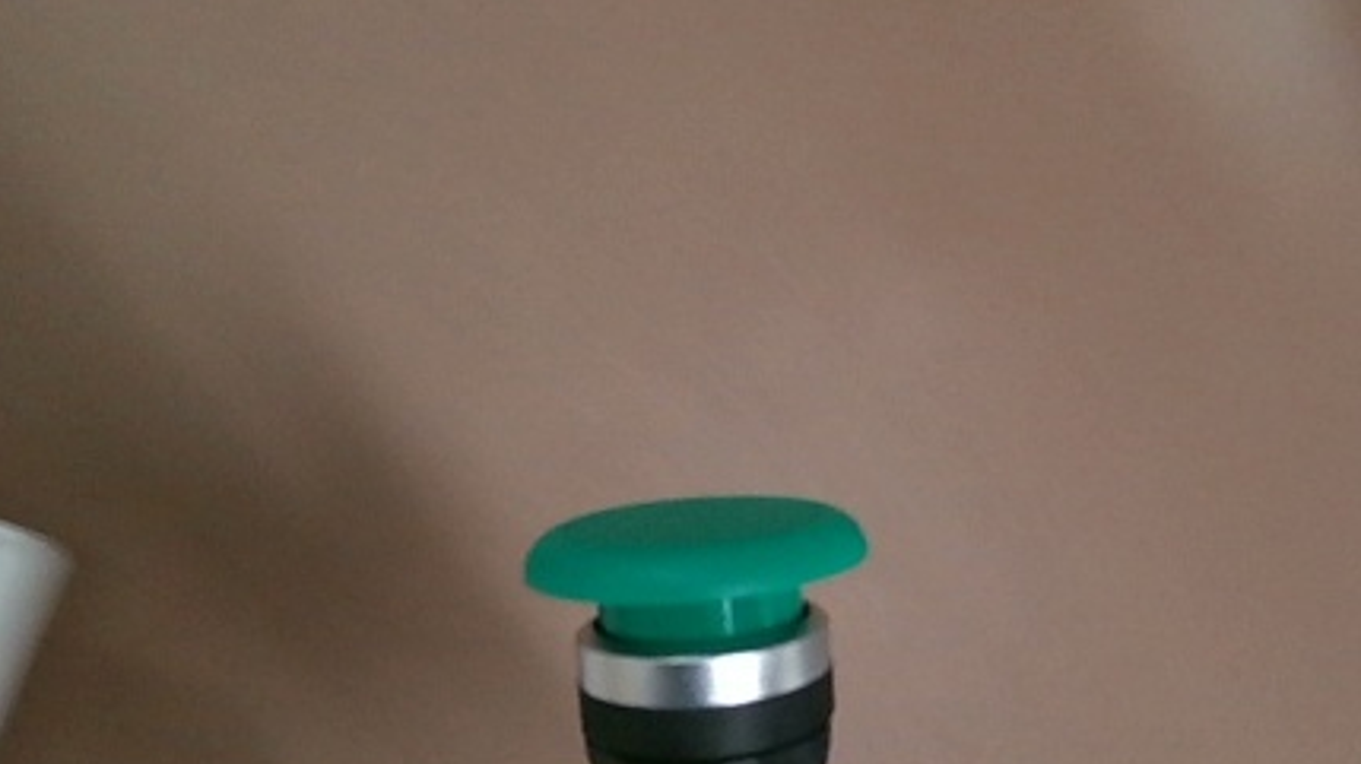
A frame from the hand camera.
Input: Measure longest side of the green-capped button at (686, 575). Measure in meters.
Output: 0.036 m.
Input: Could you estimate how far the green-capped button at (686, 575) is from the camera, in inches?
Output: 5.2 in.
